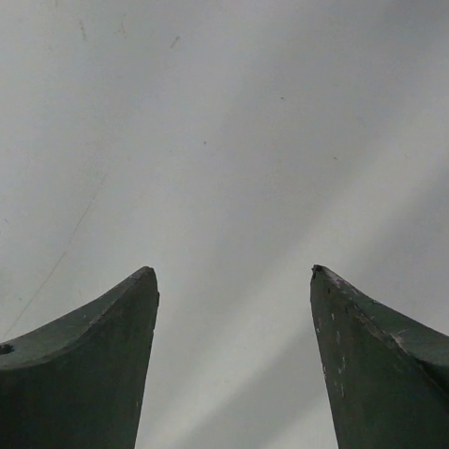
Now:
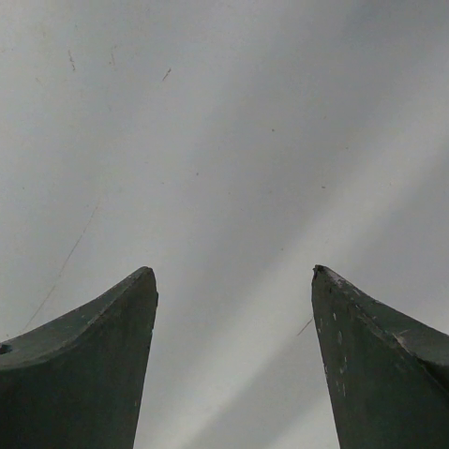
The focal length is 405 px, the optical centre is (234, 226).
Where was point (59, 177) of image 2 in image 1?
[70, 145]
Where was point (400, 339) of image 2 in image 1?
on the gripper
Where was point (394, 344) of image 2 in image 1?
on the gripper
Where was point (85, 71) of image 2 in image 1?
[96, 40]
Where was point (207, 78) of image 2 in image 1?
[215, 46]
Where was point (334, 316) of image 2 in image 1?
on the gripper
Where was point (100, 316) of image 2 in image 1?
on the gripper
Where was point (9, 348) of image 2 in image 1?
on the gripper
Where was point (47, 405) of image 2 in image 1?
on the gripper
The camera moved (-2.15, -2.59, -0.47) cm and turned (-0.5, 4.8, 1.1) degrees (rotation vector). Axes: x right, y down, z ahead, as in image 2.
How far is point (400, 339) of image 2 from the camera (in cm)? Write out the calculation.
Same point in image 1: it moves with the camera, so can't triangulate
Depth ≈ 8.0 cm
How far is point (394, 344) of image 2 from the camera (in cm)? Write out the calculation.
Same point in image 1: it moves with the camera, so can't triangulate
Depth ≈ 7.8 cm
